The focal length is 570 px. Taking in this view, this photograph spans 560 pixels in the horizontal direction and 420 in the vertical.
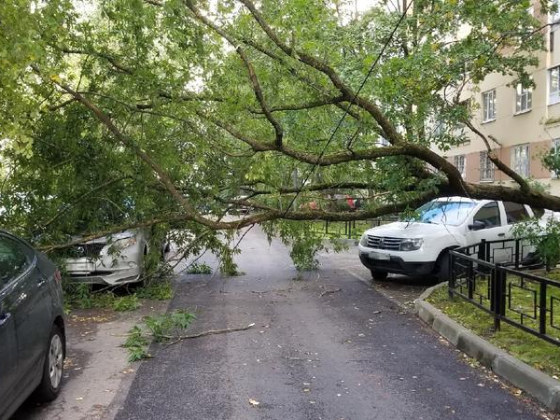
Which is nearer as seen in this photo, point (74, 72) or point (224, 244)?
point (74, 72)

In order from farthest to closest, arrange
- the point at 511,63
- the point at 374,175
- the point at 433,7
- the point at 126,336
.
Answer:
the point at 511,63, the point at 433,7, the point at 374,175, the point at 126,336

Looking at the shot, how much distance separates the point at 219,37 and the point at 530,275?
4516 mm

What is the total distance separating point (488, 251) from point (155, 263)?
5.47 meters

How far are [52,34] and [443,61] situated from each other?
9.67 m

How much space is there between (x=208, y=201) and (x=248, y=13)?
2.77 metres

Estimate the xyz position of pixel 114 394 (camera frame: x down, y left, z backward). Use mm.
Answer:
(1635, 1470, -5070)

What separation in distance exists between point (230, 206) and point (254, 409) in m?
4.45

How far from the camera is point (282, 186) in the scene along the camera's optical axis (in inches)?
392

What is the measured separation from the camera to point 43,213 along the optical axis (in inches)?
317

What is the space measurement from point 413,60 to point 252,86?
447cm

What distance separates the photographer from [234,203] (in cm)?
860

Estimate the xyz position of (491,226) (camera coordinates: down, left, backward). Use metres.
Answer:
(0.33, -4.25, -11.62)

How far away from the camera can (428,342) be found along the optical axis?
6956 mm

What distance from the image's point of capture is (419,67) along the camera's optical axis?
36.0 feet

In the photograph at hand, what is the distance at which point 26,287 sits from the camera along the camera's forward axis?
14.6 ft

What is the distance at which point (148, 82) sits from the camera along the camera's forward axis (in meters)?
7.49

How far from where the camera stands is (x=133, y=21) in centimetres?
718

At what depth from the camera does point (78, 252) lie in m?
8.82

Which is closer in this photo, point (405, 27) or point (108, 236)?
point (108, 236)

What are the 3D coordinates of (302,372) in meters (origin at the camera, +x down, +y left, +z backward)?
(1.61, -0.23, -5.68)

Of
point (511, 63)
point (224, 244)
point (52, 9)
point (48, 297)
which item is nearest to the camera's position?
point (48, 297)

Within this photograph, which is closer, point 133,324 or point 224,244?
point 133,324
